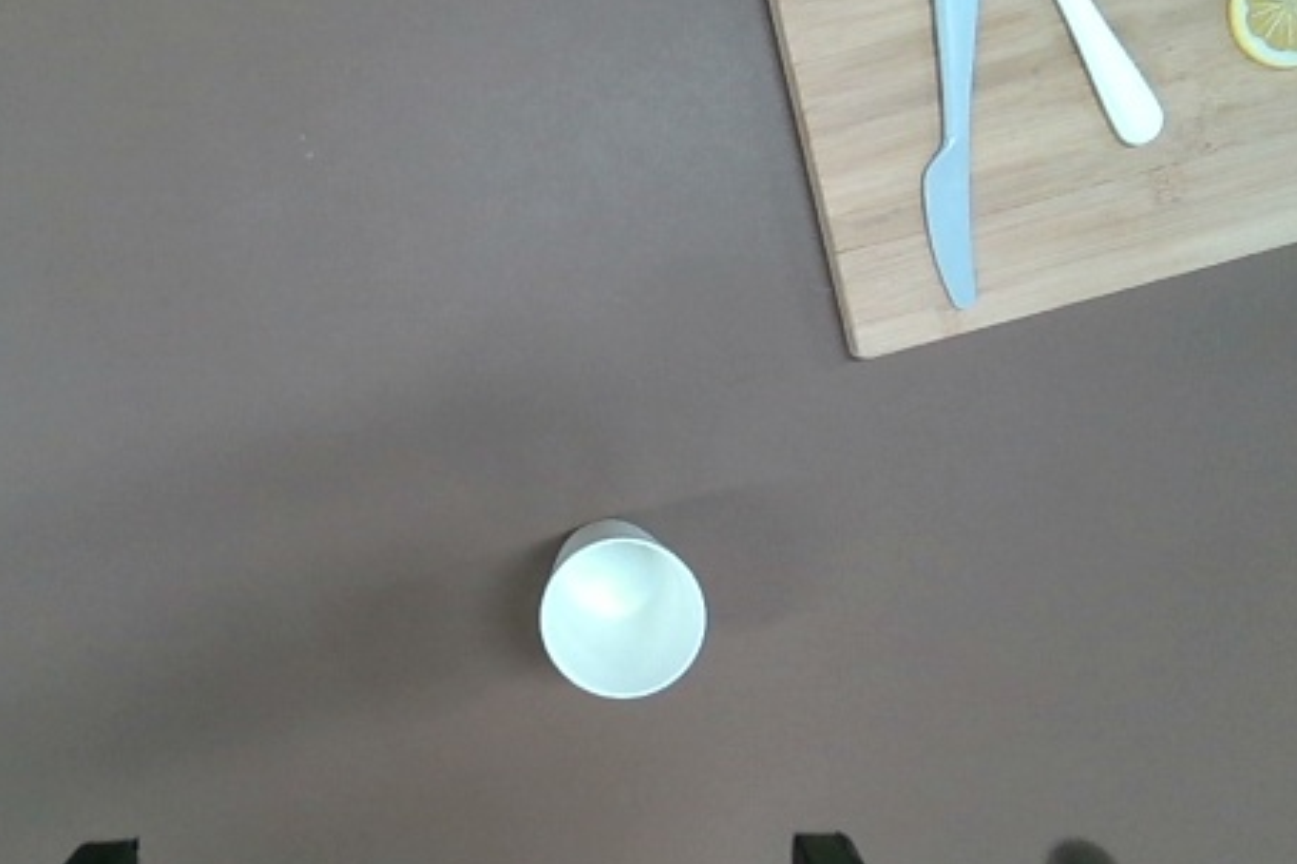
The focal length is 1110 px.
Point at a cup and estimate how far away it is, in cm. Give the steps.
Location: (625, 617)
Edges: (568, 678), (669, 551)
Size in the image = √((669 − 568)² + (678 − 551)²) = 162 px
True size ≈ 8.0 cm
Depth = focal length × true size ÷ size in the image = 1110 × 8.0 ÷ 162 = 54.8 cm
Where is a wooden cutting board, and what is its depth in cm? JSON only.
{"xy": [1269, 161], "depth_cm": 54.5}
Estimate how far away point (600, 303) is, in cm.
56.5
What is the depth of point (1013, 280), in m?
0.55
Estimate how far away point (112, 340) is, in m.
0.56
